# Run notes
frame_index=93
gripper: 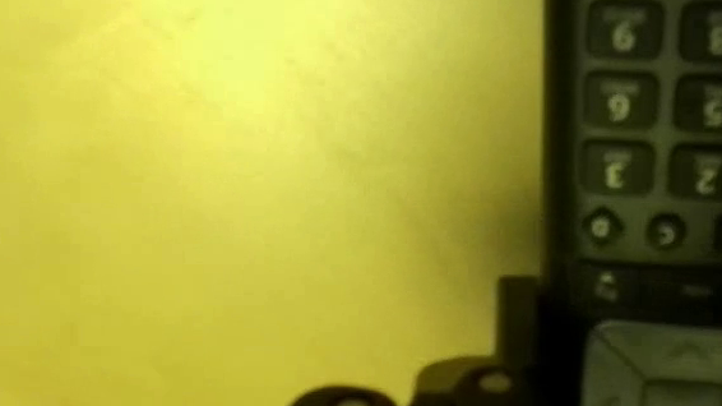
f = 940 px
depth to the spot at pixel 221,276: 21.4 centimetres
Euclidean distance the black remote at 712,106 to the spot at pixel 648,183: 1.4 centimetres
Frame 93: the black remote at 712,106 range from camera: 12.4 centimetres
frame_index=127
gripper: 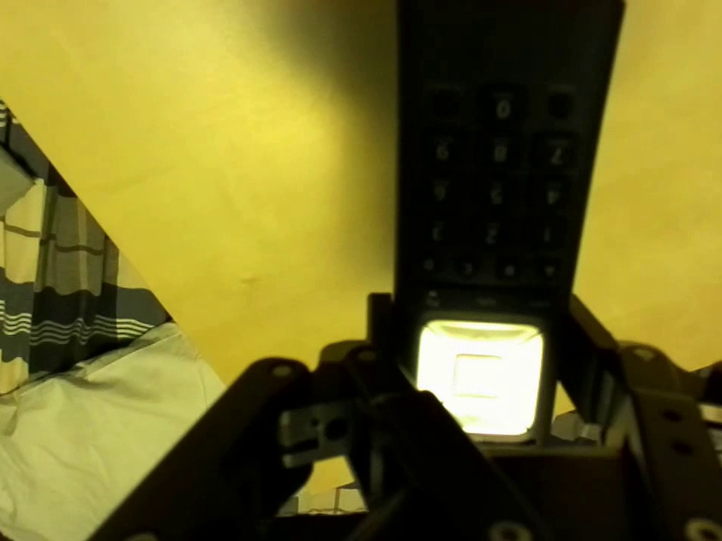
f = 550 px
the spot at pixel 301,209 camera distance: 26.9 centimetres
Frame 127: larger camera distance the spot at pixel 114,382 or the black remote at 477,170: The spot at pixel 114,382
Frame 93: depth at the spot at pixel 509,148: 19.7 centimetres
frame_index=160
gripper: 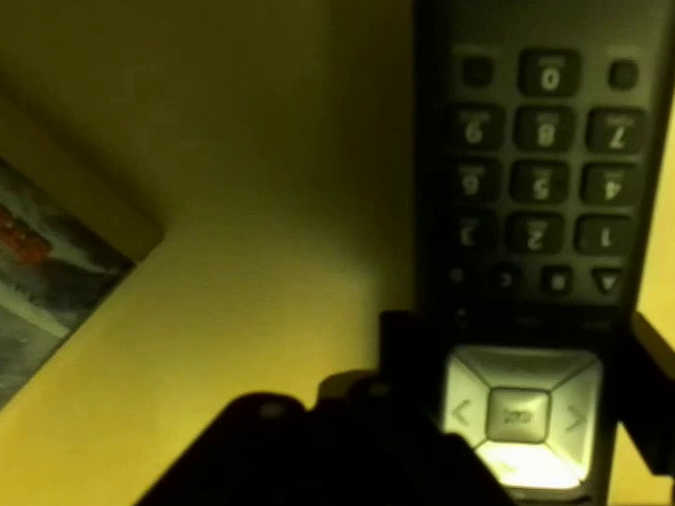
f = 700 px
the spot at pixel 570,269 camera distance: 12.9 centimetres
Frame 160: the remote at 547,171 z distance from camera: 12.5 centimetres
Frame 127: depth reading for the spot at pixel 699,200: 28.8 centimetres
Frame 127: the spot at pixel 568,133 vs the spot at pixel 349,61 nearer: The spot at pixel 568,133
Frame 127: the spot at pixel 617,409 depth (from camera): 11.3 centimetres
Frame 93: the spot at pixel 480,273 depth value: 20.6 centimetres
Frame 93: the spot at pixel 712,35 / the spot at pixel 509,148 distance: 7.9 centimetres
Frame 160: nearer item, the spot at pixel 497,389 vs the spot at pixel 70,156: The spot at pixel 497,389
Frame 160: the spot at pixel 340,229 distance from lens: 19.8 centimetres
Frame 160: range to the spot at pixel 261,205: 19.7 centimetres
